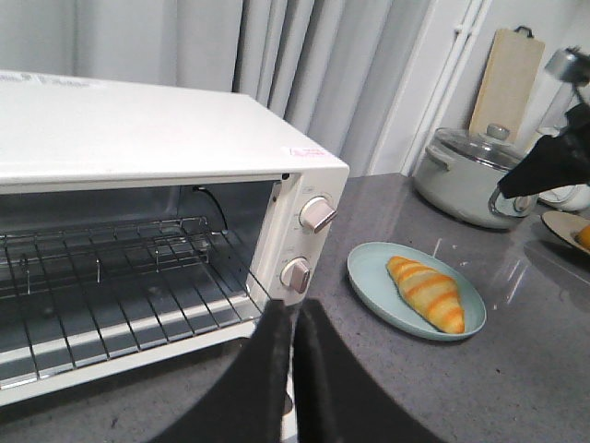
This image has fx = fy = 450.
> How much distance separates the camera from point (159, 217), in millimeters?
611 millimeters
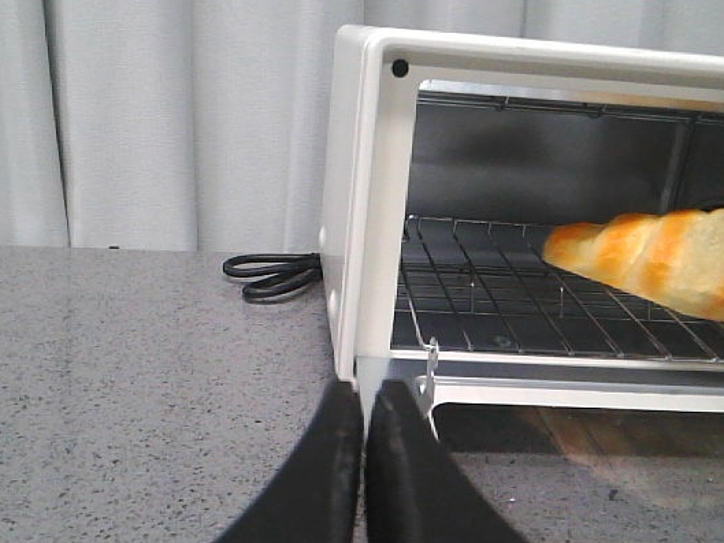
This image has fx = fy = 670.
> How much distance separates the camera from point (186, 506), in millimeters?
315 millimeters
